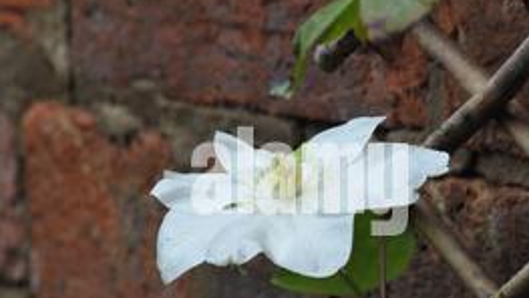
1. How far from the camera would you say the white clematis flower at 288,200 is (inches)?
52.7 in
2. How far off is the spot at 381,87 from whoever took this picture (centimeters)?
162.0 cm
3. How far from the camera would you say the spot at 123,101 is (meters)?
1.784 m
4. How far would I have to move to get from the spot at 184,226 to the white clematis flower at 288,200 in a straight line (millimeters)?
49 mm
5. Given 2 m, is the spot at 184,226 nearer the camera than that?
Yep
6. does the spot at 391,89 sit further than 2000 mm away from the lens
Nope
